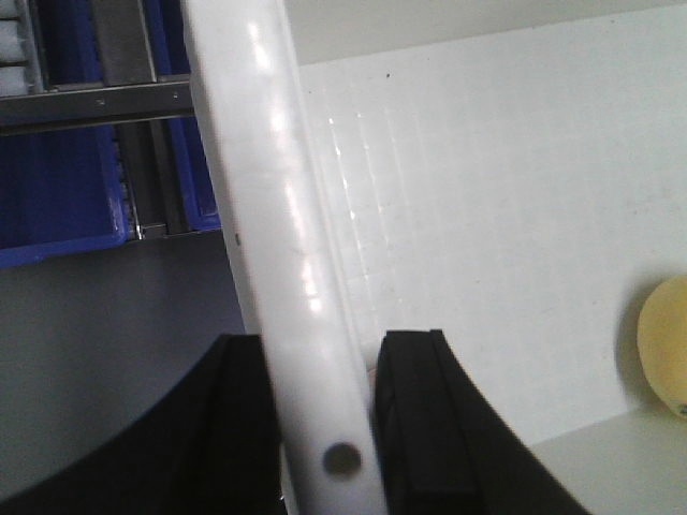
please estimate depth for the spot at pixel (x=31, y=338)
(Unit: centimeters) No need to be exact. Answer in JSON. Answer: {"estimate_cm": 97}
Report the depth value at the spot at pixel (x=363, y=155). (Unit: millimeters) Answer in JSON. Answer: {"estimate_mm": 310}
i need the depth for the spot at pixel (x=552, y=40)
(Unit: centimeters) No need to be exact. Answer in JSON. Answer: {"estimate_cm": 34}
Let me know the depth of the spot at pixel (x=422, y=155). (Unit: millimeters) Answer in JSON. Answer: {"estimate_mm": 321}
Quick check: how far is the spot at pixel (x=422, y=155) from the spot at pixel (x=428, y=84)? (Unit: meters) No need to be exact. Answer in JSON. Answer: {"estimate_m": 0.04}
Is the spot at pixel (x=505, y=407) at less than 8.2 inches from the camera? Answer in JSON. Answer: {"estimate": false}
